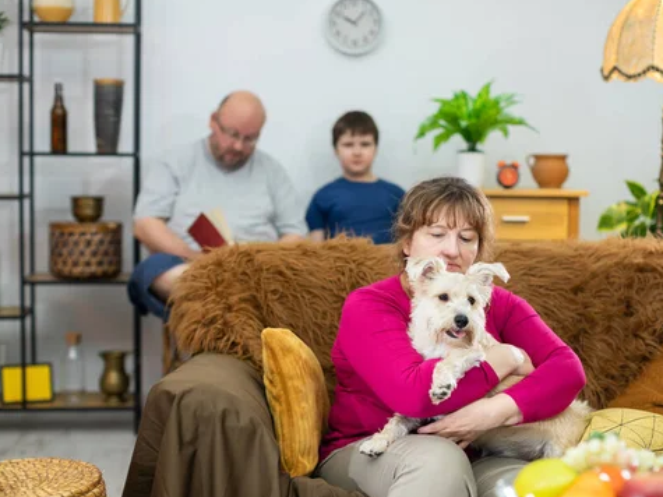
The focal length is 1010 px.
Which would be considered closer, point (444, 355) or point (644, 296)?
point (444, 355)

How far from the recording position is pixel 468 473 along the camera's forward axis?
77.3 inches

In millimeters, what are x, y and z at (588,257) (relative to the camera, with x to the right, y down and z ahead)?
(709, 25, 2782)

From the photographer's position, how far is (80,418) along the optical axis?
467cm

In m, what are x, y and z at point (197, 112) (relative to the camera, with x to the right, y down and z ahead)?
(-0.64, -0.65, 4.85)

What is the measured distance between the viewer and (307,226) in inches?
183

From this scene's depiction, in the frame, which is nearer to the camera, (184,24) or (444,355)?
(444,355)

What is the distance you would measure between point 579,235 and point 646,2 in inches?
63.3

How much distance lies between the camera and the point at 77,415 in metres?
4.73

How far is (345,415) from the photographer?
2.21 meters

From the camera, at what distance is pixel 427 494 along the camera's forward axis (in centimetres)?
187

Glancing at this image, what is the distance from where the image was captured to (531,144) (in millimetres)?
4984

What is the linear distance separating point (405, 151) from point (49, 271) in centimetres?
176

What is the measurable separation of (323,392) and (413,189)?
0.51 meters

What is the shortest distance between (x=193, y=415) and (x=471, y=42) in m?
3.32

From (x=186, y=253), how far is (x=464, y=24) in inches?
72.5

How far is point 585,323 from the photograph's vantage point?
269 centimetres

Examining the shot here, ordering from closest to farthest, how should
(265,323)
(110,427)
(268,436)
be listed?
(268,436) < (265,323) < (110,427)

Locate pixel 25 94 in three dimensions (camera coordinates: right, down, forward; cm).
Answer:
(-143, -72, 480)

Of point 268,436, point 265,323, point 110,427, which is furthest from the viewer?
point 110,427

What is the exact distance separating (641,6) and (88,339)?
2900mm

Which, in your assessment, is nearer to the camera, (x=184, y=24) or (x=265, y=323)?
(x=265, y=323)

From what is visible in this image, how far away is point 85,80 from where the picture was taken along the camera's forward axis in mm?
4805
